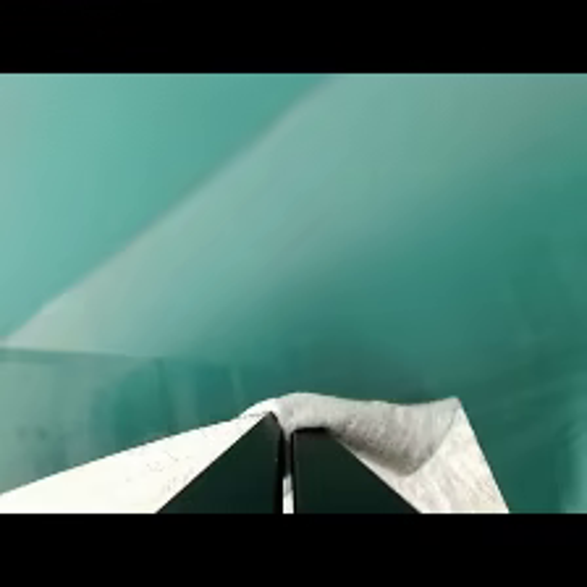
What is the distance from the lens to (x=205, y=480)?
4.72 inches

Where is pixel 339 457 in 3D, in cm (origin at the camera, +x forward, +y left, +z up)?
(12.9, -1.8, -2.8)

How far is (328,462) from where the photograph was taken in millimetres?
127

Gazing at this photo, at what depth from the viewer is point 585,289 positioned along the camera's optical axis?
0.248 m

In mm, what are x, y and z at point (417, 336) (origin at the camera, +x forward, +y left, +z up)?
(290, -79, -5)

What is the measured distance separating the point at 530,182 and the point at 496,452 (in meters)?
0.121

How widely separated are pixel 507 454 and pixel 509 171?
12.7 centimetres

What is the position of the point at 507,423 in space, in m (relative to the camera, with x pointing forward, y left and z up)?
(0.263, -0.110, -0.042)

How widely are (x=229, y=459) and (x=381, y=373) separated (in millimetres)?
189

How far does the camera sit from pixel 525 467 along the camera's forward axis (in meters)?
0.256

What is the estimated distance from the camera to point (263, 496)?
0.385 feet

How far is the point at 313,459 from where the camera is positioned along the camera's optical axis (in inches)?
5.10

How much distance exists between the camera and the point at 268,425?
14.9cm

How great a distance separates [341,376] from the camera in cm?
32.0

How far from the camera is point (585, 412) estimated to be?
0.244 metres

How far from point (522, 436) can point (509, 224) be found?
9.4 centimetres
